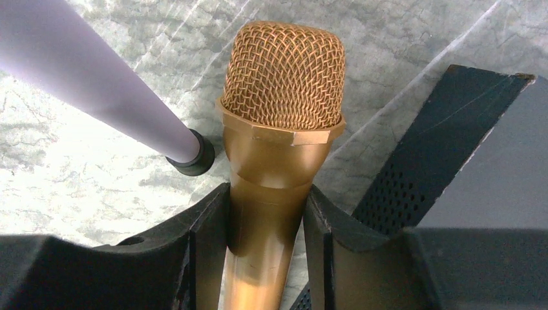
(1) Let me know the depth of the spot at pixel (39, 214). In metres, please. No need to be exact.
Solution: around 0.15 m
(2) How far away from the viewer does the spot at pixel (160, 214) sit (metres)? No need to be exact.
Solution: around 0.16 m
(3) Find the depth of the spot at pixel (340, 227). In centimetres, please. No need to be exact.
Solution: around 9 cm
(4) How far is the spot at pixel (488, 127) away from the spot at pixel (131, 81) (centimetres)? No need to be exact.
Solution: around 11 cm
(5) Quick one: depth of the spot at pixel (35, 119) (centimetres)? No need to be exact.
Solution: around 13 cm
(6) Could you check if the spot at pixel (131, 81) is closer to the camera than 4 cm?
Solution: no
